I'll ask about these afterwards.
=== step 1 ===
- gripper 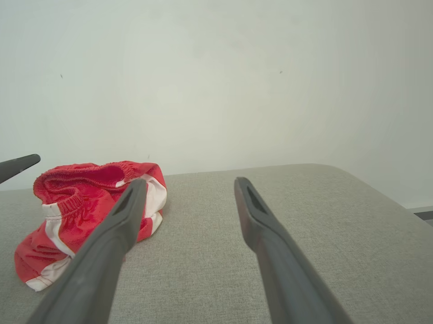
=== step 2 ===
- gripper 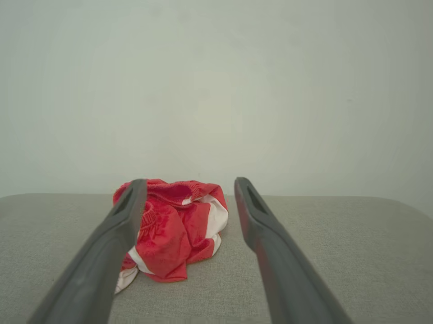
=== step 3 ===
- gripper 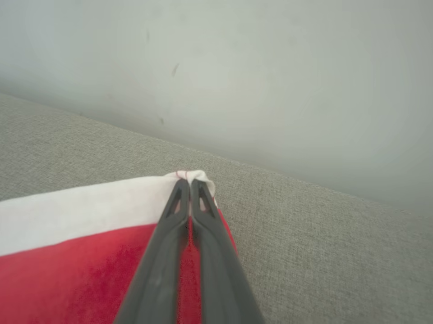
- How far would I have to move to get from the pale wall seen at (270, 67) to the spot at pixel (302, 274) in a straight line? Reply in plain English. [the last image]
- As the crow flies, the pale wall seen at (270, 67) to the spot at pixel (302, 274) is 21.0cm.
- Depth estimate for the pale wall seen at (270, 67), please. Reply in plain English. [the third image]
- The camera sees the pale wall seen at (270, 67) at a depth of 25.1cm.
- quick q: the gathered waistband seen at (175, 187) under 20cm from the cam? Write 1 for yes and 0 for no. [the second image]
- 0
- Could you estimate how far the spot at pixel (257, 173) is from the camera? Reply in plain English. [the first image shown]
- The camera depth at the spot at pixel (257, 173) is 50.1cm.
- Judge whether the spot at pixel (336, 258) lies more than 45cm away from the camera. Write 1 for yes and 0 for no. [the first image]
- 0
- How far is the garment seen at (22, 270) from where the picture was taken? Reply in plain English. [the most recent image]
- The distance from the camera to the garment seen at (22, 270) comes out to 12.2cm.
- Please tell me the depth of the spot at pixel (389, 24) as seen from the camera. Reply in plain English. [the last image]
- The spot at pixel (389, 24) appears at a camera distance of 20.0cm.
